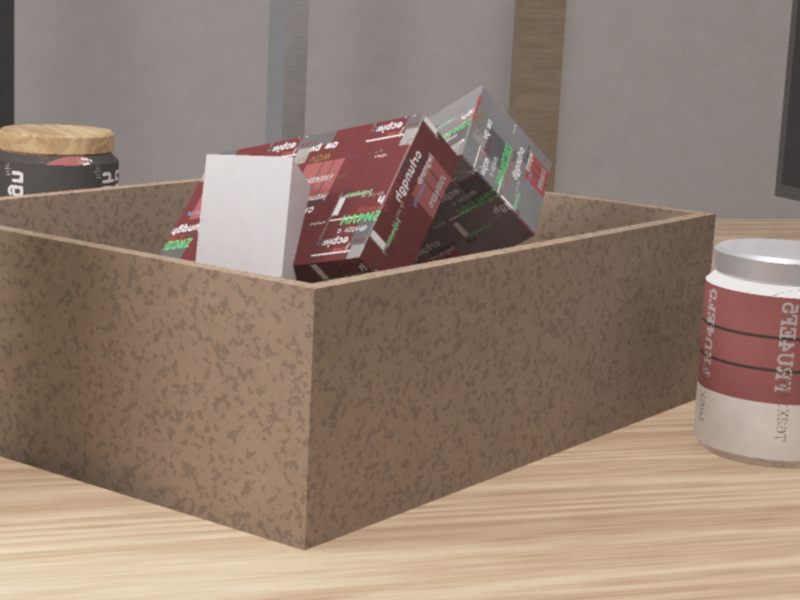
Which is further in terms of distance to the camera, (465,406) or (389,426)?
(465,406)

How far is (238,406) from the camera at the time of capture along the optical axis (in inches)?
29.46

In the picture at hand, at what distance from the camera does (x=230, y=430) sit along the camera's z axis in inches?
29.65

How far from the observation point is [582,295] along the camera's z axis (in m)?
0.907

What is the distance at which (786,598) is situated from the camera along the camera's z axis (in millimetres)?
706

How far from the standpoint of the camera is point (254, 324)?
2.415 feet

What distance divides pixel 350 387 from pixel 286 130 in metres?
2.090

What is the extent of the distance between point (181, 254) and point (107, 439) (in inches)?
6.68

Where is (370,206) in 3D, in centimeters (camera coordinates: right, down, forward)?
(-1.6, -4.9, 86.1)

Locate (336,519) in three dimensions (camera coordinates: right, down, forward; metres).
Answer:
(-0.029, 0.101, 0.751)

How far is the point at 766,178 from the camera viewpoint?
3.904m

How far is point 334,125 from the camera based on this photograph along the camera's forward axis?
12.118ft

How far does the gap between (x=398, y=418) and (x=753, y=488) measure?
210 mm

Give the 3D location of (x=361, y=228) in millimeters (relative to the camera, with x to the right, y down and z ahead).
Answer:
(-20, -37, 853)

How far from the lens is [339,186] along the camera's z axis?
89.1 centimetres

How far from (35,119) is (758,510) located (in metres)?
2.960

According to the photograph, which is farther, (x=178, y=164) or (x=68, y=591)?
(x=178, y=164)

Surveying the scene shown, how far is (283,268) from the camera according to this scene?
33.28 inches

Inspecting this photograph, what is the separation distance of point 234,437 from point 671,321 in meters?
0.353

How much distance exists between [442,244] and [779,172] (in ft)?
2.017

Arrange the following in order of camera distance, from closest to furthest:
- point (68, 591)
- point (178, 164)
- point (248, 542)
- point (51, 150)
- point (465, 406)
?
point (68, 591) → point (248, 542) → point (465, 406) → point (51, 150) → point (178, 164)

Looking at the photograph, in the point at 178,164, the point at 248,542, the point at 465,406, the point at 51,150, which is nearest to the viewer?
the point at 248,542

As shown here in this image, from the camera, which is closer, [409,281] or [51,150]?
[409,281]
